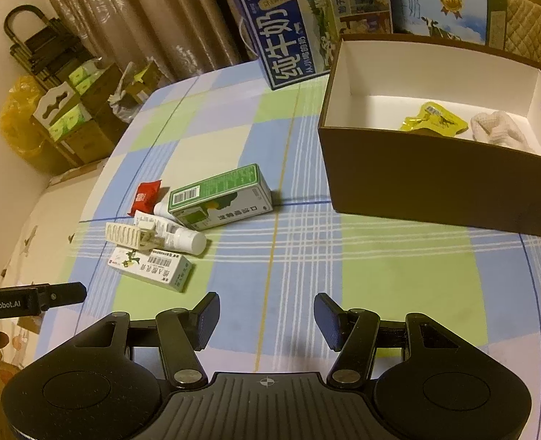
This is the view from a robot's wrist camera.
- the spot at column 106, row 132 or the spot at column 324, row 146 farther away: spot at column 106, row 132
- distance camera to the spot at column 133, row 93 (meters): 1.014
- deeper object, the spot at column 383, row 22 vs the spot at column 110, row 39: spot at column 110, row 39
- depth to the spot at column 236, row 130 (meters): 0.448
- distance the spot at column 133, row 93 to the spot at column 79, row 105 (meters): 0.257
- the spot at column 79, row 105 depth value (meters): 0.893
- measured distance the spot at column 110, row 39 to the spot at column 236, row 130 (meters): 1.675
